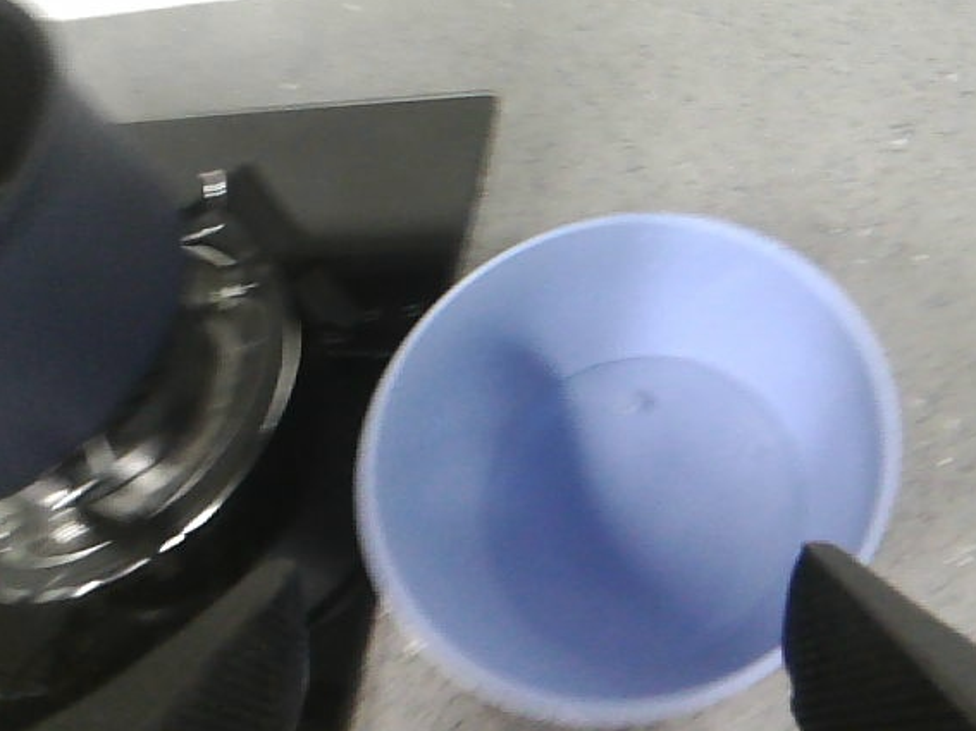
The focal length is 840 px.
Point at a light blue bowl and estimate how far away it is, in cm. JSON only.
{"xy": [615, 432], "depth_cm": 30.0}
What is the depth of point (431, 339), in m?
0.268
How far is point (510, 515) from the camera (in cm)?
29.4
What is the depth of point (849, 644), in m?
0.096
